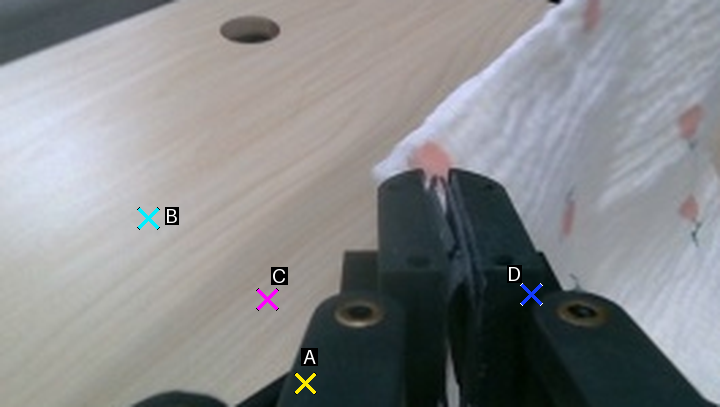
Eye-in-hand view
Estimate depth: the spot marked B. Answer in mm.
331
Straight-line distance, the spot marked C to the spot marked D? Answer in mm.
232
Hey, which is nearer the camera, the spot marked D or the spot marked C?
spot marked D
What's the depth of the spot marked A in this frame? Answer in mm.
61
